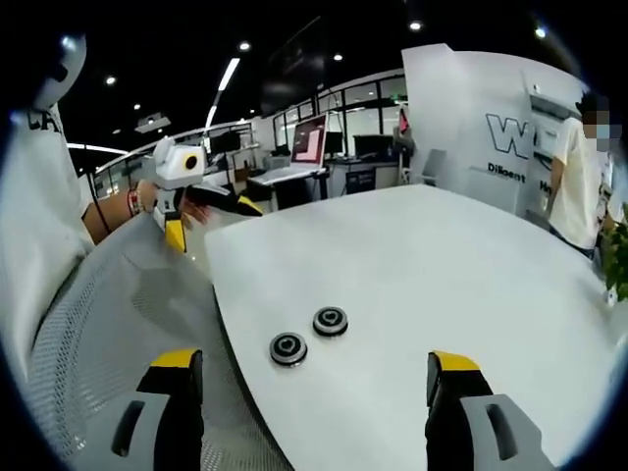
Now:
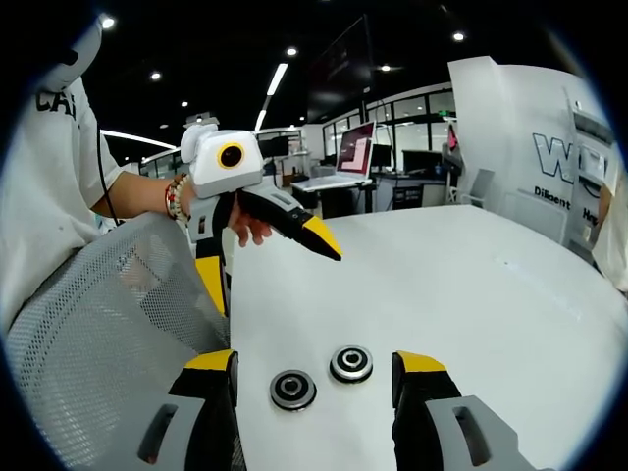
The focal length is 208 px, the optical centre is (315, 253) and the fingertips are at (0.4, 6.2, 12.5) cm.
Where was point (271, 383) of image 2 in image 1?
[270, 345]
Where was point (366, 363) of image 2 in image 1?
[342, 319]
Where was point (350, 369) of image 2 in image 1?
[330, 324]
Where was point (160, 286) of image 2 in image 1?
[154, 281]
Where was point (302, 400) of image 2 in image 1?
[297, 355]
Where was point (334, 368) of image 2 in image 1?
[316, 325]
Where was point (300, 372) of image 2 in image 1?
[292, 333]
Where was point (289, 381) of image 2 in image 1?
[285, 341]
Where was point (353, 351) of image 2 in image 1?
[331, 311]
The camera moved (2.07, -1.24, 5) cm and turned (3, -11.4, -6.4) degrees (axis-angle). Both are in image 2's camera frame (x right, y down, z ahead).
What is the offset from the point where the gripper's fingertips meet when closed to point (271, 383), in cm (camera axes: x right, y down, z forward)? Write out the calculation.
Match in image 1: (270, 345)
Lens distortion: too large to triangulate
Depth by eye ≈ 16.7 cm
Right of the camera ≈ -4.2 cm
Down from the camera ≈ 12.4 cm
Offset = (right, down, depth) - fingertips = (-4.2, 12.4, 16.7) - (0.4, 6.2, 12.5) = (-4.6, 6.2, 4.2) cm
If I closed now, would that point be between the fingertips? no
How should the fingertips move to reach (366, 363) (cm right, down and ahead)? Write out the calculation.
Match in image 1: (342, 319)
Lens distortion: too large to triangulate
Depth by eye ≈ 18.1 cm
Right of the camera ≈ 5.0 cm
Down from the camera ≈ 10.9 cm
Offset = (right, down, depth) - fingertips = (5.0, 10.9, 18.1) - (0.4, 6.2, 12.5) = (4.6, 4.7, 5.6) cm
If I closed now, would that point be between the fingertips? no
